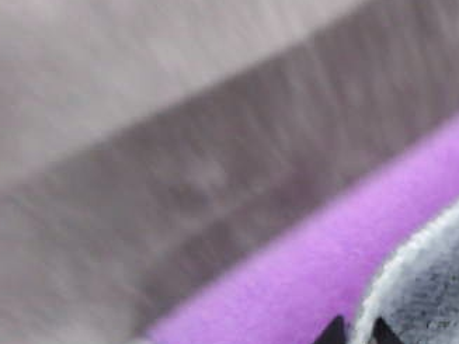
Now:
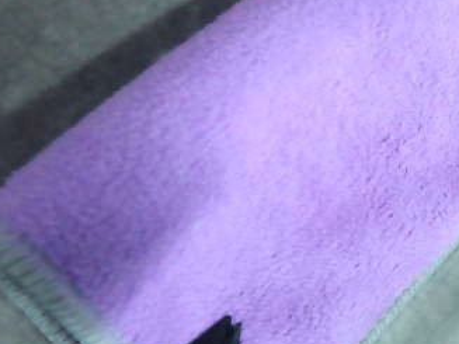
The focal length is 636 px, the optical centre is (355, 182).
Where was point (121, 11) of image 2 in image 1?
[289, 222]
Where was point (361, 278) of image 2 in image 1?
out of view
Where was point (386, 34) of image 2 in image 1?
out of view
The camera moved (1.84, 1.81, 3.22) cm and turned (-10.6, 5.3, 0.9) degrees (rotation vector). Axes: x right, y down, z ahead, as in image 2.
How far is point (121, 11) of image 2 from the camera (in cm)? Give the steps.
Match in image 1: (289, 222)
Lens distortion: small
Without the rotation = (289, 222) rotated by (10.6, -5.3, -0.9) degrees = (228, 105)
Parallax in x = 228 - 121 = 107 px
Pixels from centre = 228 - 355 = -127 px
Depth = (focal length × move right - pixels from centre × move ahead) / parallax = (636 × 1.84 - (-127) × 3.22) / 107 = (1170.24 - (-408.94)) / 107 = 1579.18 / 107 = 14.8 cm
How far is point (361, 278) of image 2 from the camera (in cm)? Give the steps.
Match in image 1: out of view, so can't triangulate
Estimated depth ≈ 19.6 cm
